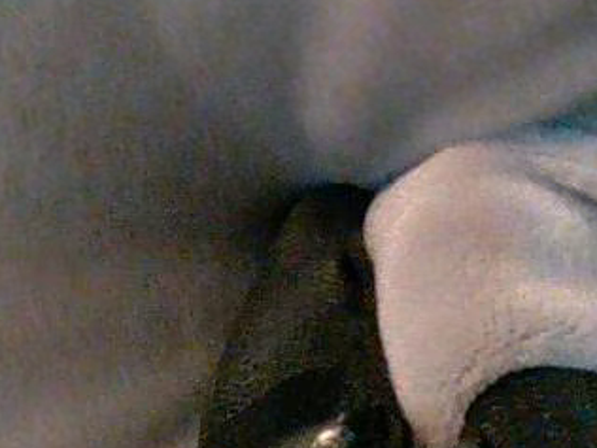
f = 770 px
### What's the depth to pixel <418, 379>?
The camera is 6.4 cm from pixel <418, 379>.

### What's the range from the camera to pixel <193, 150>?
Roughly 7.6 cm from the viewpoint.

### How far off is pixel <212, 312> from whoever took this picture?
Somewhere near 9.0 cm.

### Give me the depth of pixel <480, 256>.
About 6.6 cm.

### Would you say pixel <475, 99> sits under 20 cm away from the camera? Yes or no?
Yes.

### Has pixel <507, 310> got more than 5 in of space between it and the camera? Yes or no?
No.

